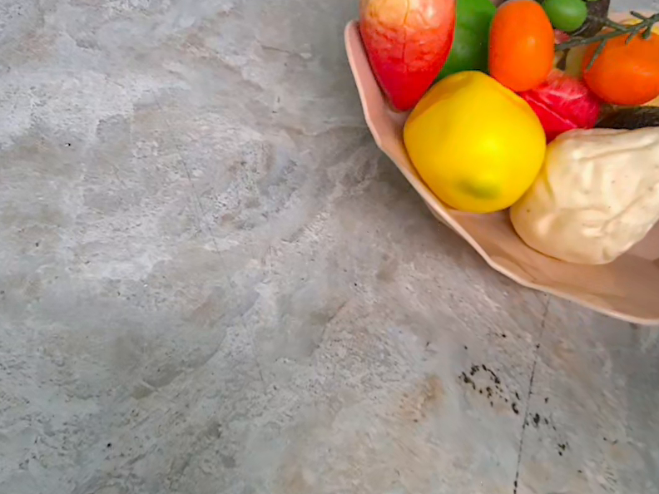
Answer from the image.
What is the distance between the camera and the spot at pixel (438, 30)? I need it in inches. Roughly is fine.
11
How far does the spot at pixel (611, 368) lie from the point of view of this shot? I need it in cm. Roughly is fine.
31
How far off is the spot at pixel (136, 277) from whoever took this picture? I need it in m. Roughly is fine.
0.27
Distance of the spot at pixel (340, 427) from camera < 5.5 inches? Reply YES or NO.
NO
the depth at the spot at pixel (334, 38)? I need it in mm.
389
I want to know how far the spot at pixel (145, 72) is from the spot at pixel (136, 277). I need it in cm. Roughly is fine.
13
